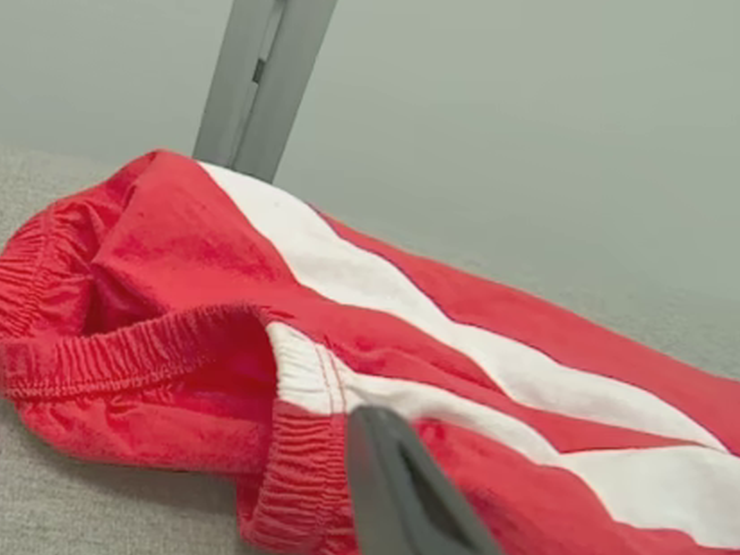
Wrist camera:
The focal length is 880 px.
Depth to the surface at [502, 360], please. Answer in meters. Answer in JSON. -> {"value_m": 0.291}
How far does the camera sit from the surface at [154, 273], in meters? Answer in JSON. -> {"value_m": 0.259}
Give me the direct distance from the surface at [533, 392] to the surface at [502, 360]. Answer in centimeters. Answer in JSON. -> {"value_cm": 1.4}
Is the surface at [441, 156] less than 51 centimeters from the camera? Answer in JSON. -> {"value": false}
